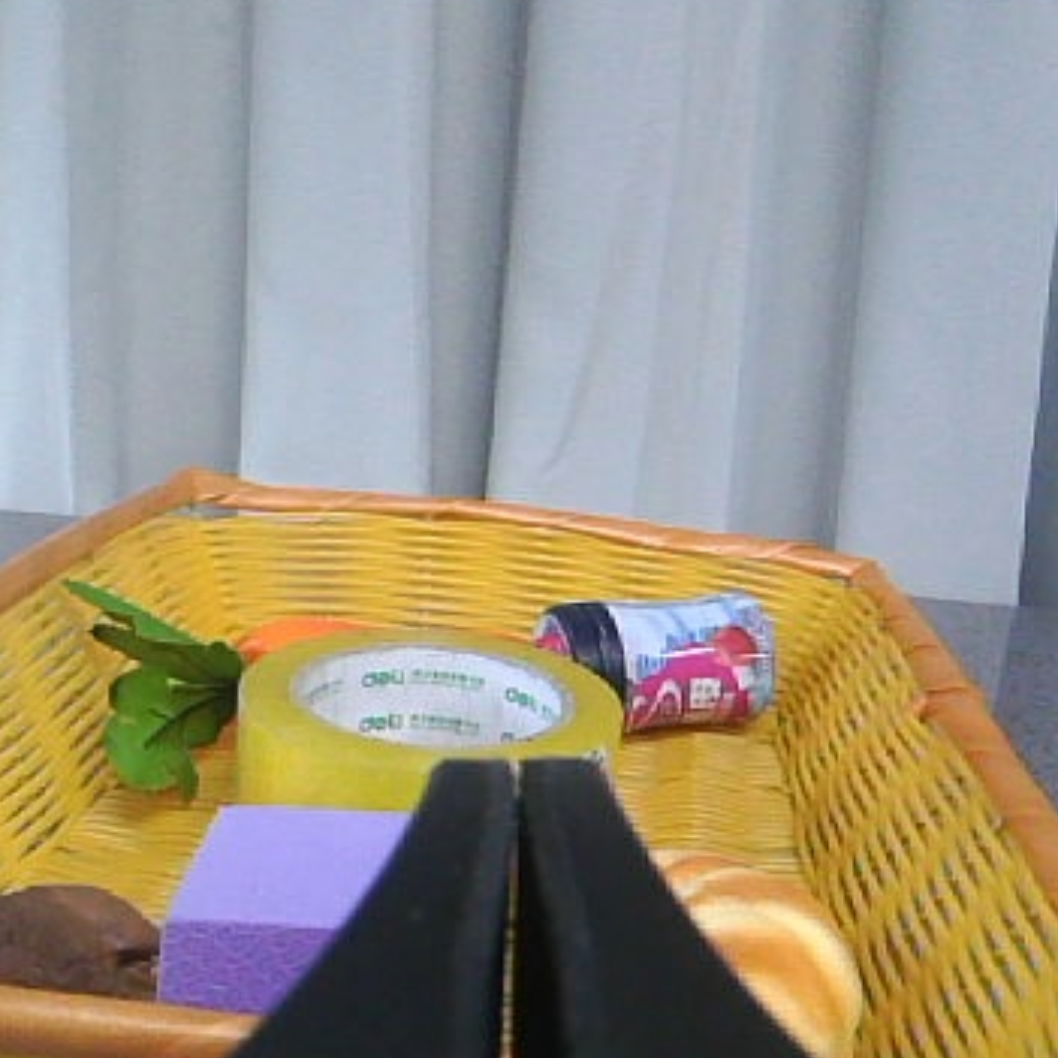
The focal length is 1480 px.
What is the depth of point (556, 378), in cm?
73.6
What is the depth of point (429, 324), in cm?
75.6
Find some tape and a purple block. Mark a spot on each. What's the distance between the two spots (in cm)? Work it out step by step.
Tape: at (369, 746), depth ≈ 38.3 cm
Purple block: at (275, 878), depth ≈ 27.8 cm
Difference in the image plane ≈ 1.0 cm
Depth difference = 38.3 − 27.8 = 10.5 cm
Distance = √(difference in the image plane² + depth difference²) = √(1.0² + 10.5²) = 10.5 cm
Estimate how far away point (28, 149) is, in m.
0.741
